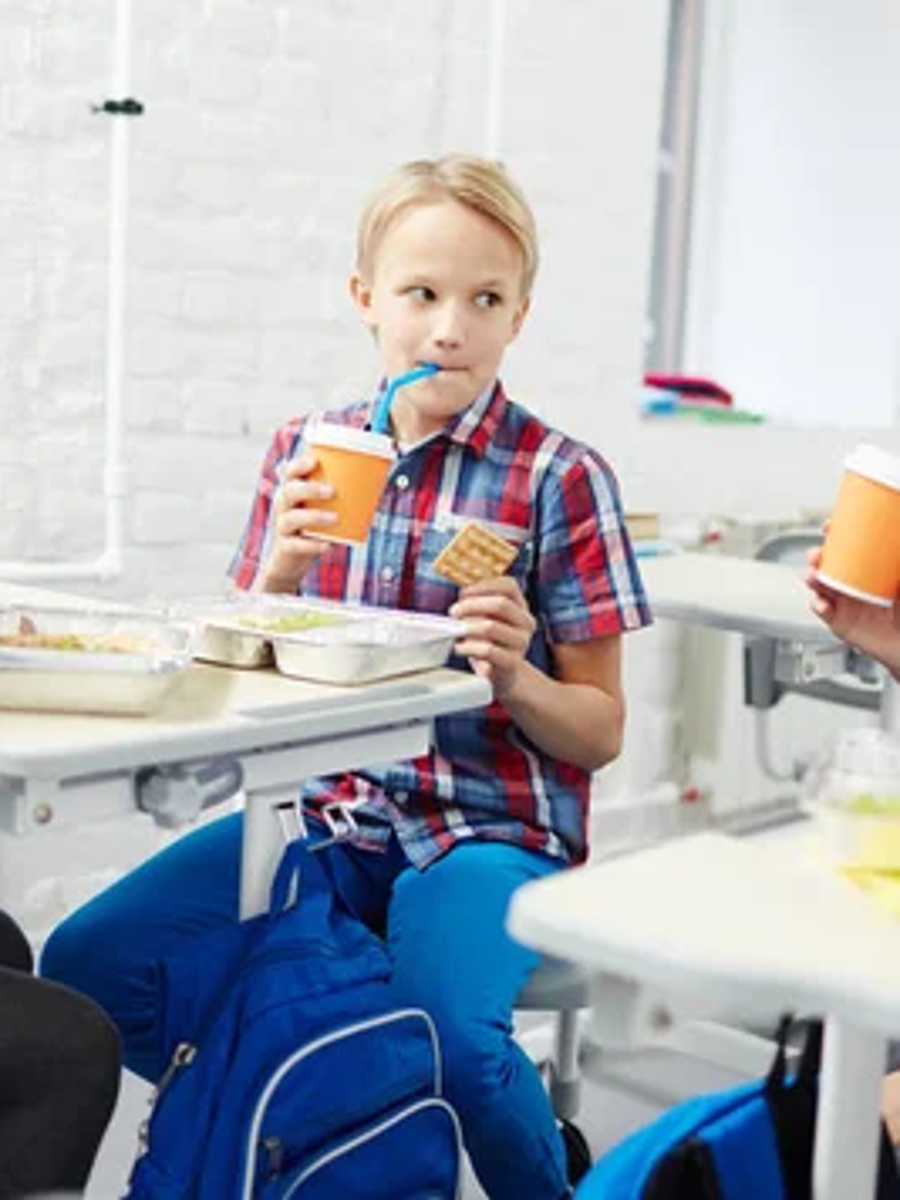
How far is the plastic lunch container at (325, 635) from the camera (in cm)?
170.9
